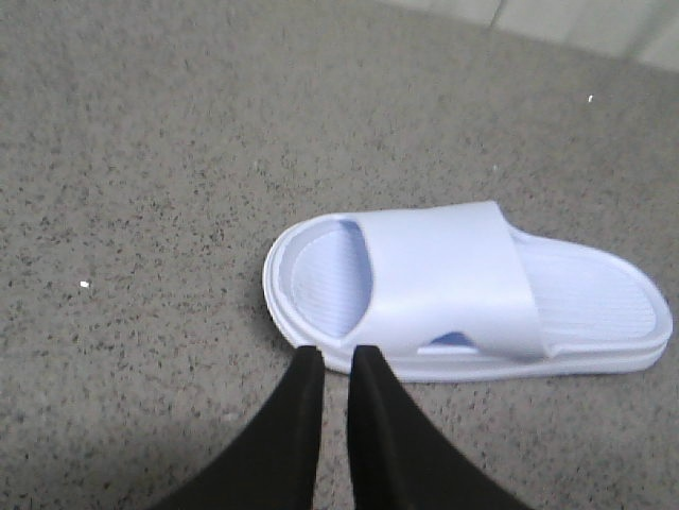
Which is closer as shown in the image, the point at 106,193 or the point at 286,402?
the point at 286,402

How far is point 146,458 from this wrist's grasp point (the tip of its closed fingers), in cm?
13.6

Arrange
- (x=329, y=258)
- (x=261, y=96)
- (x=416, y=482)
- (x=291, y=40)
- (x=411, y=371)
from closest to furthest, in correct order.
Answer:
(x=416, y=482) → (x=411, y=371) → (x=329, y=258) → (x=261, y=96) → (x=291, y=40)

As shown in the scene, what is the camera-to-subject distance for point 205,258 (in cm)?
27.9

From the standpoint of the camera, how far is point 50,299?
0.243 m

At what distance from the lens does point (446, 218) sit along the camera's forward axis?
27.8cm

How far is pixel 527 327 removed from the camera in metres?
0.241

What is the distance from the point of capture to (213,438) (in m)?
0.224

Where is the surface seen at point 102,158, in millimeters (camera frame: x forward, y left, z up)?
(303, 137, 43)

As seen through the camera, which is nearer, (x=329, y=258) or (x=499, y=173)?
(x=329, y=258)

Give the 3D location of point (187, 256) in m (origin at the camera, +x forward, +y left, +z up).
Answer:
(0.277, 0.081, -0.012)

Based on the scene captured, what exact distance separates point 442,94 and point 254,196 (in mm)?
216

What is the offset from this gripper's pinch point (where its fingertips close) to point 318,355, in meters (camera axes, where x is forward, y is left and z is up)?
(-0.011, 0.004, 0.009)

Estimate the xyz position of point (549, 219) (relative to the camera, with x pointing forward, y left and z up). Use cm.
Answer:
(38.1, -15.1, 1.1)

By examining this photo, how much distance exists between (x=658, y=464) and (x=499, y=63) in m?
0.373

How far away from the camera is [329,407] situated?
0.246 metres

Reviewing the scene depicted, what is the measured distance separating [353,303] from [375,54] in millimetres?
279

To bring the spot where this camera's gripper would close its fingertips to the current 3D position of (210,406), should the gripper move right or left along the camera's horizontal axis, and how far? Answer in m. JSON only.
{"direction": "left", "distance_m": 0.057}

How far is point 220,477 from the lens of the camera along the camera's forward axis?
0.215 feet

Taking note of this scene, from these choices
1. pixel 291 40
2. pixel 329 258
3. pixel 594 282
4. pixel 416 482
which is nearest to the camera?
pixel 416 482

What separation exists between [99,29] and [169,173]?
146 mm

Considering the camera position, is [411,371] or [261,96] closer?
[411,371]

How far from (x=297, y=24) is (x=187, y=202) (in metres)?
0.229

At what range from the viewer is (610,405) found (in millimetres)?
292

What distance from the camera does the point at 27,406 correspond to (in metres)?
0.213

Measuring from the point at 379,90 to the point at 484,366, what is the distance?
24.7 cm

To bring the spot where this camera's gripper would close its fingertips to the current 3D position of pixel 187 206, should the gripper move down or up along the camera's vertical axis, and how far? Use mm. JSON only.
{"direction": "up", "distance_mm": 49}
